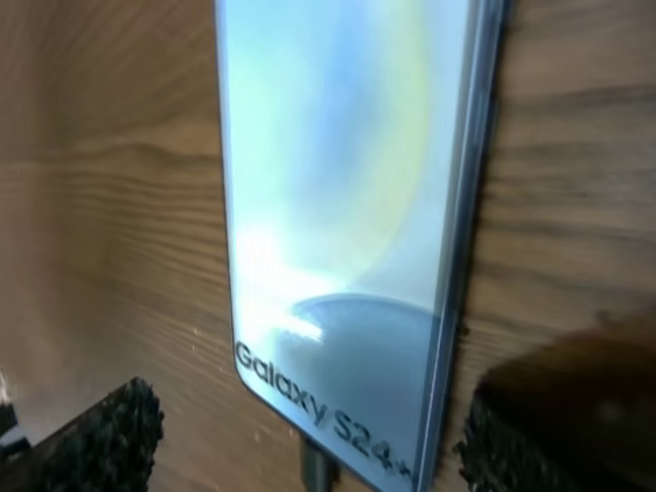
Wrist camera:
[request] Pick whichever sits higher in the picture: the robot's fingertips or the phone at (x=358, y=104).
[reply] the phone at (x=358, y=104)
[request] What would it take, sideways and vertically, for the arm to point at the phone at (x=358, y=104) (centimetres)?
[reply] right: 0.8 centimetres, then up: 6.0 centimetres
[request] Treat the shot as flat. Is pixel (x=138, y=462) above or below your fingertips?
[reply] below
